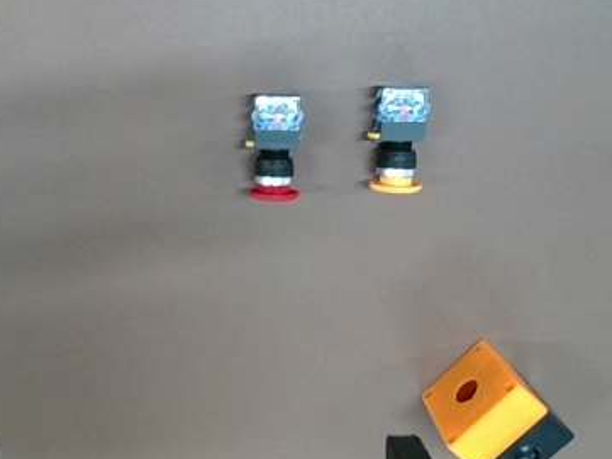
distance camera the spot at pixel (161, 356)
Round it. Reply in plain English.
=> Estimated at 21 in.
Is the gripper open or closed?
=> Can't tell from this view.
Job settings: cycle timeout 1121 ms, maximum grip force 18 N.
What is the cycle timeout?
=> The cycle timeout is 1121 ms.
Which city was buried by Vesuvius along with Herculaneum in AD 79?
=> Pompeii was buried along with Herculaneum.
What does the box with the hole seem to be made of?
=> It seems to be made of plastic.
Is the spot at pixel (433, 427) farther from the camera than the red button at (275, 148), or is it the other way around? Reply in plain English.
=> Probably the spot at pixel (433, 427).
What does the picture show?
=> Two push-button parts, one red and one yellow, lie on a plain grey-brown surface, with a yellow-orange and black box that has a hole in it at the lower right.
